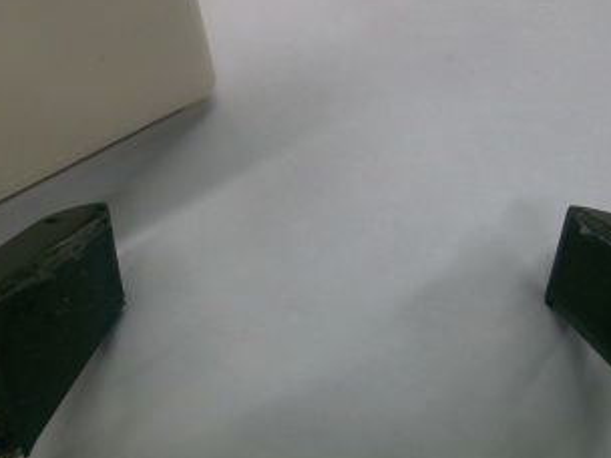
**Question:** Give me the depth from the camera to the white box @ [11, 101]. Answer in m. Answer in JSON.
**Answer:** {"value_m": 0.085}

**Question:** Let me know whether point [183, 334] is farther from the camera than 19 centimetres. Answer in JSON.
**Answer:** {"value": false}

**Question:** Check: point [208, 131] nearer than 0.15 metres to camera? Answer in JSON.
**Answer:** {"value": true}

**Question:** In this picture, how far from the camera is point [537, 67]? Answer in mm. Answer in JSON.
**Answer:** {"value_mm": 124}

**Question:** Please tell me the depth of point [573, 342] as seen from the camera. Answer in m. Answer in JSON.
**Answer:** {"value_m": 0.087}

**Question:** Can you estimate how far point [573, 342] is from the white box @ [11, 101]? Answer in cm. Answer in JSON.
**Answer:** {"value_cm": 12.2}

